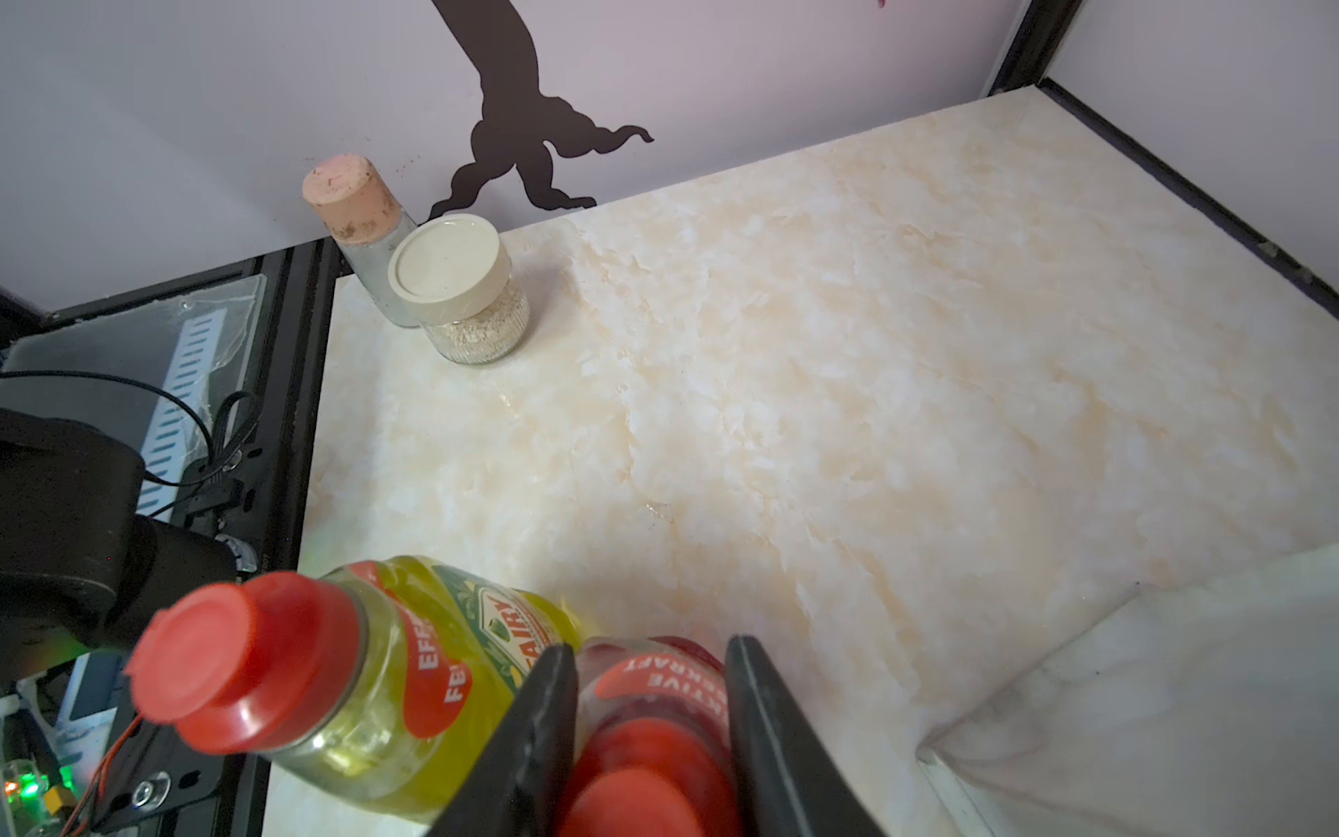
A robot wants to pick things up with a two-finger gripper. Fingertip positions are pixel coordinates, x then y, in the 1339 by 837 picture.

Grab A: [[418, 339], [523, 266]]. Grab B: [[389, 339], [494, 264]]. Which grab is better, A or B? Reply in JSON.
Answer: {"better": "A", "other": "finger_hits_object"}

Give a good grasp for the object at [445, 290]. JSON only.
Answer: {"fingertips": [[405, 322], [517, 259]]}

